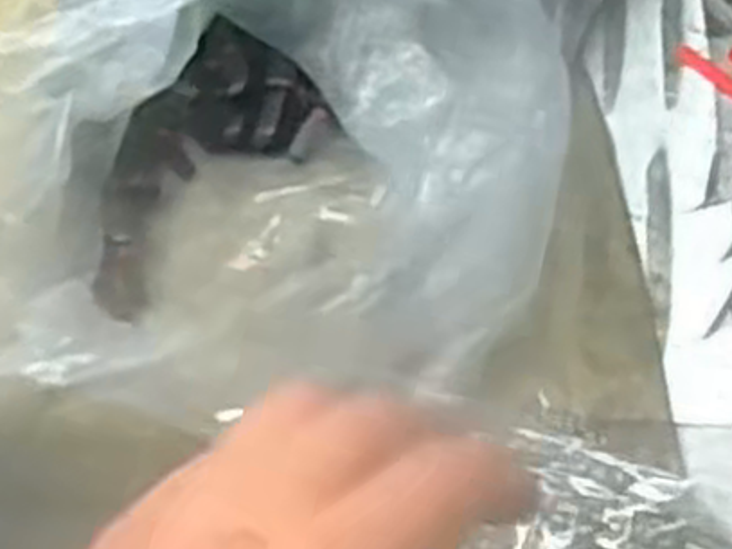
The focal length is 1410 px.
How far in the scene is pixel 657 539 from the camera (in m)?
0.37

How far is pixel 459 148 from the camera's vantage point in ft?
1.37

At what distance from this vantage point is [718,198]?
1.518 ft

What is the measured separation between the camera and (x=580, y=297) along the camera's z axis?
1.435 feet

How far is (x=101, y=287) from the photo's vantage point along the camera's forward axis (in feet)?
1.51

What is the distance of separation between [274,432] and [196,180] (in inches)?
8.61

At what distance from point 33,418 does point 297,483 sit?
0.615 feet

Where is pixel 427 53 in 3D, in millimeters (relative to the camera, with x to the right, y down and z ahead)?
(21, -74, 469)

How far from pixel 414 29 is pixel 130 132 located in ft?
0.35

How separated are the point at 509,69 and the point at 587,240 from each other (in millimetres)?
64

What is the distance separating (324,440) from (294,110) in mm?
232

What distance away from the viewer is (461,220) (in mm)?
410

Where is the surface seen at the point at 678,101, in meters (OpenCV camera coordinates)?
(0.111, -0.061, 0.495)

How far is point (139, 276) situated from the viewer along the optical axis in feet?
1.53

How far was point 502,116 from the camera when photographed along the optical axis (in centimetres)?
41.9

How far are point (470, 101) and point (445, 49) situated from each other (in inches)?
1.82

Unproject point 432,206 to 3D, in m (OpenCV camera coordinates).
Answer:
(0.020, -0.020, 0.413)

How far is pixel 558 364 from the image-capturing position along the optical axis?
0.42m
